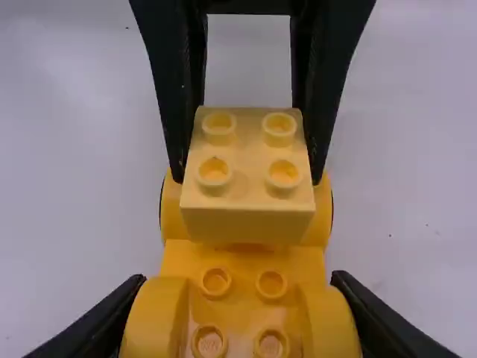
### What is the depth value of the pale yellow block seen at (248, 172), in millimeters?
74 millimeters

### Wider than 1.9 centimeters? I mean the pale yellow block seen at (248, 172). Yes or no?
yes

